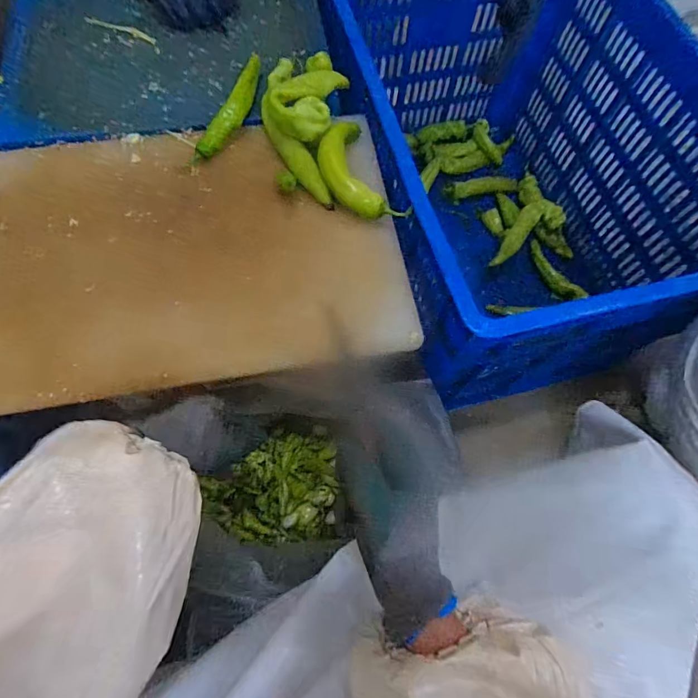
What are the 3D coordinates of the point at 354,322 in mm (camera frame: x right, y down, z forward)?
(6, -32, 514)

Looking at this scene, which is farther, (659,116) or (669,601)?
(659,116)

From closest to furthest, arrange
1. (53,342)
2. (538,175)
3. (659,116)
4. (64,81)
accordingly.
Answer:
(53,342), (64,81), (659,116), (538,175)

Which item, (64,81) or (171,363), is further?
(64,81)

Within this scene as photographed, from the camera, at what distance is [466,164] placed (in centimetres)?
98.6

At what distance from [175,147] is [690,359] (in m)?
0.67

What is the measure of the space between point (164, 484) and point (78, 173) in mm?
461

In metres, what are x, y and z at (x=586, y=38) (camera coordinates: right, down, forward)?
(0.417, -0.547, 0.751)

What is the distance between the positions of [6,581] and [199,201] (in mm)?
434

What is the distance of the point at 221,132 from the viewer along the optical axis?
1.778 feet

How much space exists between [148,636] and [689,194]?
0.85 meters

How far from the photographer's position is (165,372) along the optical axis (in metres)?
0.52

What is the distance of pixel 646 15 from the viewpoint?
0.65 meters

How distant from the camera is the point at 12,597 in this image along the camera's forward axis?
0.24m

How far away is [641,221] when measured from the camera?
72.7 cm

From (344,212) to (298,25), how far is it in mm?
355

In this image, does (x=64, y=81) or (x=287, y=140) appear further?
(x=64, y=81)

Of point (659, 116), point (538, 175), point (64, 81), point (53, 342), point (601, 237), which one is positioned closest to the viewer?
point (53, 342)

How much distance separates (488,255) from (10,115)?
32.47 inches

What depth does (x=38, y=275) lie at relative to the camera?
0.48 m

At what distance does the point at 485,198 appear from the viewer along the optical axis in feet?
3.11

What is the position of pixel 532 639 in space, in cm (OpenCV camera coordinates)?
(11.3, 17.8, 26.1)

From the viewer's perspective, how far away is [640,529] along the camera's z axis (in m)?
0.32
